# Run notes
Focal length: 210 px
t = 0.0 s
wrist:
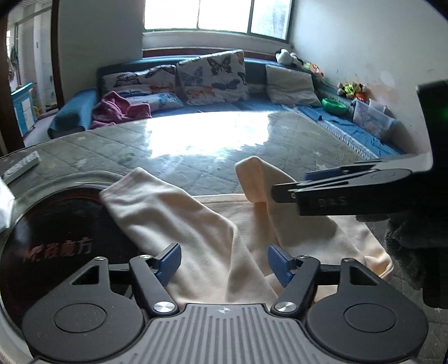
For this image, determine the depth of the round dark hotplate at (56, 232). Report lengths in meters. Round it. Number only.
0.18
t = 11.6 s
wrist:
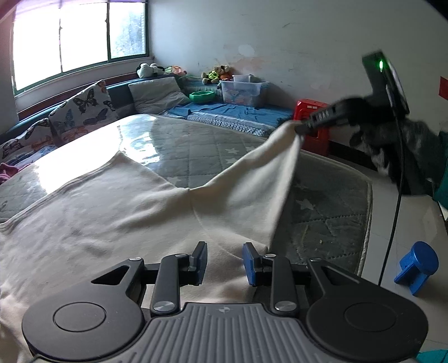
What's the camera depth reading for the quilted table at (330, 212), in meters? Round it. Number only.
0.23
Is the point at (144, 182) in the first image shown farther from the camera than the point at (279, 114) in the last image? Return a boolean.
false
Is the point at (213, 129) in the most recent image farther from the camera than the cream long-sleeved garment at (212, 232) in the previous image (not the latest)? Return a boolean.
true
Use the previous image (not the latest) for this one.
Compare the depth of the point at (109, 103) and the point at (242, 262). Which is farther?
point at (109, 103)
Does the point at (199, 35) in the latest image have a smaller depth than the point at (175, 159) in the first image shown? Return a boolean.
false
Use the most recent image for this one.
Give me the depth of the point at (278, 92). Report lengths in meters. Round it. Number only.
1.82
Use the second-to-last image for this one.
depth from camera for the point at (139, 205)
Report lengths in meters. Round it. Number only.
0.21
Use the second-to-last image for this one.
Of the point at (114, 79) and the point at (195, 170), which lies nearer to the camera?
point at (195, 170)
